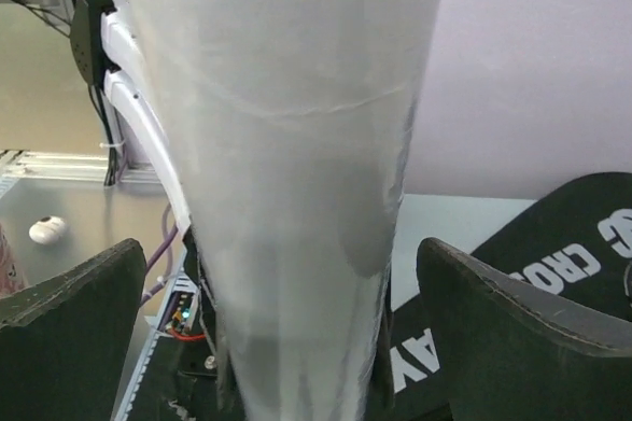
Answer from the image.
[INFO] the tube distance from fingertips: 3 inches.
